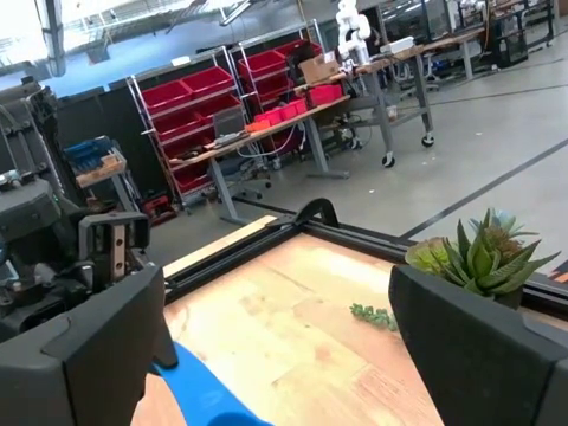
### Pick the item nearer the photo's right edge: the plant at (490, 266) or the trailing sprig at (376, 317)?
the plant

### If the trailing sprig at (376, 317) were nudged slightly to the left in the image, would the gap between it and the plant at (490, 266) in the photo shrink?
no

